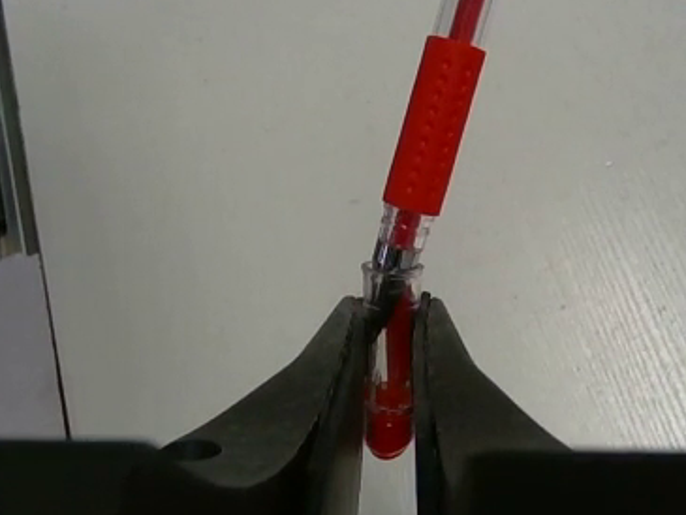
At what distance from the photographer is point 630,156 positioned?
1.347 ft

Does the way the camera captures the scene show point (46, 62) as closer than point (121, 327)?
No

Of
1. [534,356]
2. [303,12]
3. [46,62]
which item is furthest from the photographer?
[46,62]

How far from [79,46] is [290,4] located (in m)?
0.158

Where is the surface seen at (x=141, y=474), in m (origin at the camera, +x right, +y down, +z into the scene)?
(-0.009, 0.010, 0.037)

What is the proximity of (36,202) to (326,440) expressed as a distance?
0.478 meters

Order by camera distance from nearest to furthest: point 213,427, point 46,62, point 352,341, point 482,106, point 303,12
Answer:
1. point 213,427
2. point 352,341
3. point 482,106
4. point 303,12
5. point 46,62

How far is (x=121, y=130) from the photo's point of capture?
0.512m

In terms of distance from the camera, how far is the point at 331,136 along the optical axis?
1.534ft

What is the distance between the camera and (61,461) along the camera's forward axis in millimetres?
36

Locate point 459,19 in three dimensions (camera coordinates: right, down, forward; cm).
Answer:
(1.9, -3.8, 11.5)

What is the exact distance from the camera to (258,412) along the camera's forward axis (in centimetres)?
9.1

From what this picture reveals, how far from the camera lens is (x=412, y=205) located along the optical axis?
12.2 centimetres

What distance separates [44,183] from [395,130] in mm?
241

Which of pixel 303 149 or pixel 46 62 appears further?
pixel 46 62

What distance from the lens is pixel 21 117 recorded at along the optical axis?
538 millimetres

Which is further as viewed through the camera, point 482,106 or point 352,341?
point 482,106

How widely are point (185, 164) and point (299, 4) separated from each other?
0.443ft

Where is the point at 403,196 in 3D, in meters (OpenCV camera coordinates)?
(0.010, -0.010, 0.122)

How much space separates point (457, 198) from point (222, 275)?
150mm

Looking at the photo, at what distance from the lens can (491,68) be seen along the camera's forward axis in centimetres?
45.2

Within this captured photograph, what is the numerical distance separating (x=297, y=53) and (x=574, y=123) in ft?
0.620

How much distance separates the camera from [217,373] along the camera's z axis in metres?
0.439
